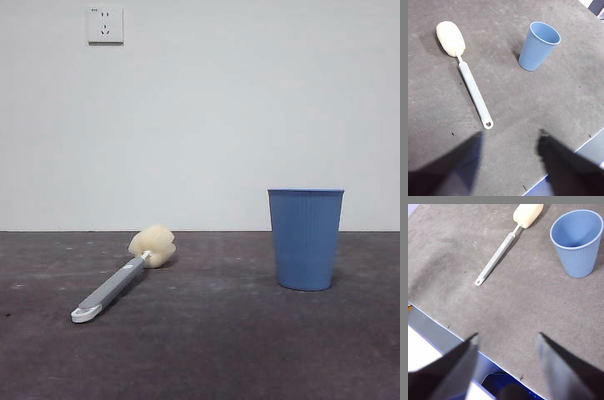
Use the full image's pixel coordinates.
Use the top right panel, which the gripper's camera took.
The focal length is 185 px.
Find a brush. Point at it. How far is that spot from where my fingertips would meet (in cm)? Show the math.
Where the fingertips would meet: pixel (510, 135), depth: about 13.3 cm
Brush: pixel (472, 87), depth: about 39.2 cm
Forward = object depth - fingertip depth = 39.2 - 13.3 = 25.9 cm
Right of the fingertips: about -8.2 cm
Down from the fingertips: about -5.0 cm
Distance = sqrt(forward^2 + right^2 + down^2) = sqrt(25.9^2 + (-8.2)^2 + (-5.0)^2) = 27.6 cm
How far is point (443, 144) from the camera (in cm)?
32.0
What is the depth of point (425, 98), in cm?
35.8
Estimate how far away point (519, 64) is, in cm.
51.5
